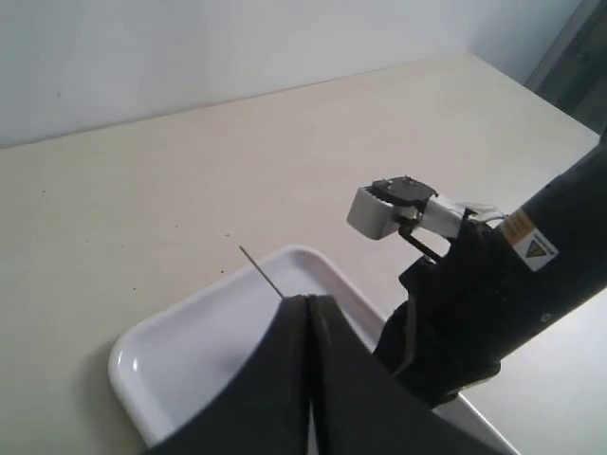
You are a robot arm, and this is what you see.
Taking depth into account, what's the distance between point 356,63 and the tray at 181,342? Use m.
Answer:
roughly 0.521 m
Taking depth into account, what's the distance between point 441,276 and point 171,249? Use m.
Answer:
roughly 0.227 m
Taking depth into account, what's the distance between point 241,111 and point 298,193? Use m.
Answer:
roughly 0.148 m
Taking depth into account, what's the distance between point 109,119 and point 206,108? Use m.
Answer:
roughly 0.111 m
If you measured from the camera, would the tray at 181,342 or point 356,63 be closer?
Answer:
the tray at 181,342
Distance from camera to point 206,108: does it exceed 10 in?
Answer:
yes
